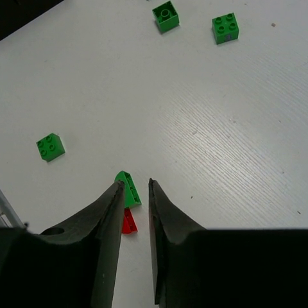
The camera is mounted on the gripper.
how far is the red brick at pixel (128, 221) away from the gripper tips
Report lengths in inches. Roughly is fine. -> 8 in
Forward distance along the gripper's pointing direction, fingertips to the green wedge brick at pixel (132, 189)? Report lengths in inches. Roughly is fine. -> 4 in
